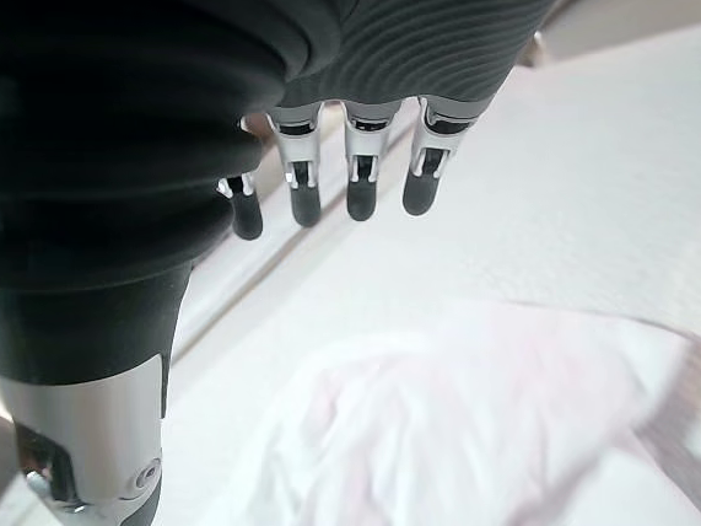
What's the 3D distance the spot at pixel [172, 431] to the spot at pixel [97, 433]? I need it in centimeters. 60 cm
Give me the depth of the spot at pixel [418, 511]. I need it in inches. 12 in
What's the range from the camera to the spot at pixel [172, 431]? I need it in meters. 0.57 m
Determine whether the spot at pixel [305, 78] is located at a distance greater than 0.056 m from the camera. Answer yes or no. yes
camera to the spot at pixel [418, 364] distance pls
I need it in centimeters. 41 cm
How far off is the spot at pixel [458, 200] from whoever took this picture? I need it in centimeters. 57 cm
